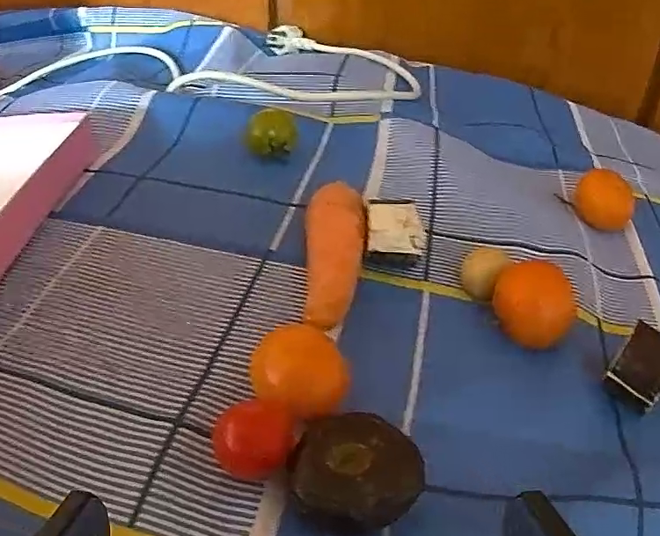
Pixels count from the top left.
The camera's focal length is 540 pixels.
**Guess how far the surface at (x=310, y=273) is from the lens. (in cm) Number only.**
23.8

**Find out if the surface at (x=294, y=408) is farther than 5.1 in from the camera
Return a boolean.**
true

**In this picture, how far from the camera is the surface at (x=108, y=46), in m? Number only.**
0.511

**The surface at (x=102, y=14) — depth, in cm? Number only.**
49.9

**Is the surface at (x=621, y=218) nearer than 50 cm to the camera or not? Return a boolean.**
true

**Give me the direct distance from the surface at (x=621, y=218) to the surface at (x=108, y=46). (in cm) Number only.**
50.5

